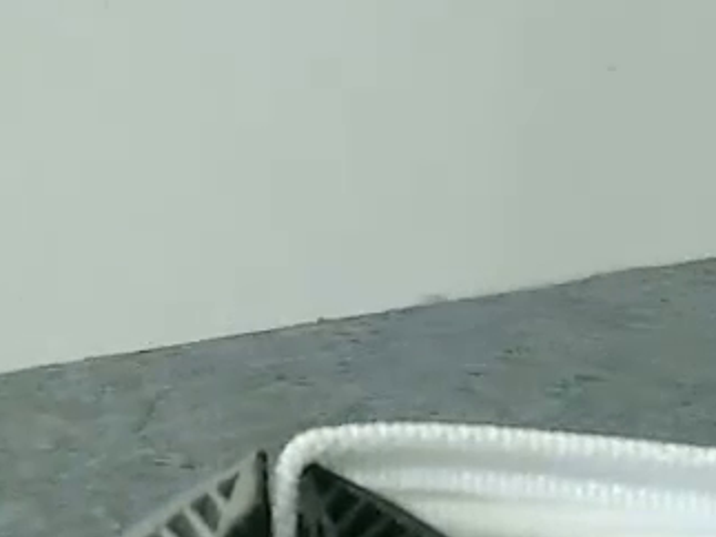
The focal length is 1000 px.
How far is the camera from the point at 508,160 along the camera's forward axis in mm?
525

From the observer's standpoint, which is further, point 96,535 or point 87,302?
point 87,302

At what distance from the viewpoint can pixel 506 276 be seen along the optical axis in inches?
21.98

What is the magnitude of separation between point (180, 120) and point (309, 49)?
0.070 metres

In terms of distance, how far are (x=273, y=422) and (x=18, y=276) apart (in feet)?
0.580

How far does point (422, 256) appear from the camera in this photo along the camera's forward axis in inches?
21.48

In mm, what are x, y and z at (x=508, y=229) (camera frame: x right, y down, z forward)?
(83, -21, 547)

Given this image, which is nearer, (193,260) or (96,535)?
(96,535)

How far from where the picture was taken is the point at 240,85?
0.480 meters

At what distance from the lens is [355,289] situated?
547mm

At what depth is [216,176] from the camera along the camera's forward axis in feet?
1.647

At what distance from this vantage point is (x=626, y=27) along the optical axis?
49.6 centimetres

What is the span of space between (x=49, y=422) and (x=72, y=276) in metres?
0.112

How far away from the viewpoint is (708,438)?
1.291ft

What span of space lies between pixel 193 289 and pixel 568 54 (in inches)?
8.90

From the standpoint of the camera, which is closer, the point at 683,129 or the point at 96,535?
the point at 96,535

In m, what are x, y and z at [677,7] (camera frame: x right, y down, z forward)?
(0.156, -0.127, 0.494)

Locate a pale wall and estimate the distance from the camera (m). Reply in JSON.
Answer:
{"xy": [335, 36], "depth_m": 0.476}
